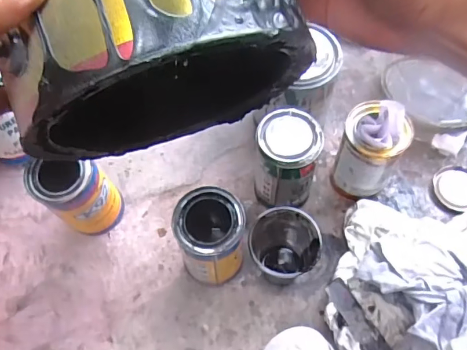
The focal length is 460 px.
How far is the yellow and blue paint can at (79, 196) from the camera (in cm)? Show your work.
Endpoints: (34, 158), (118, 222)
Actual size ≈ 12.7 cm
Size in the image = sqrt((118 - 34)^2 + (222 - 158)^2) = 106 px
Distance = focal length * actual size / size in the image = 460 * 12.7 / 106 = 55.1 cm
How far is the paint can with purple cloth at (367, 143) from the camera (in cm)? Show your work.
Endpoints: (387, 100), (360, 197)
Actual size ≈ 12.4 cm
Size in the image = sqrt((387 - 360)^2 + (197 - 100)^2) = 101 px
Distance = focal length * actual size / size in the image = 460 * 12.4 / 101 = 56.5 cm
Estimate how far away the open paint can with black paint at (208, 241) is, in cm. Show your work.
Endpoints: (209, 186), (209, 284)
Actual size ≈ 11.3 cm
Size in the image = 284 - 186 = 98 px
Distance = focal length * actual size / size in the image = 460 * 11.3 / 98 = 53.0 cm
